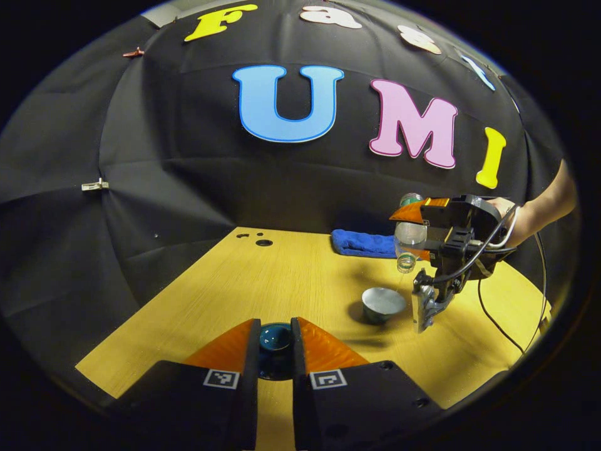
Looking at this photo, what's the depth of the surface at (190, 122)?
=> approximately 519 mm
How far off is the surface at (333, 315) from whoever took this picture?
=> approximately 328 mm
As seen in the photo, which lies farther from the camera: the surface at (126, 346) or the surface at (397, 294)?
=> the surface at (397, 294)
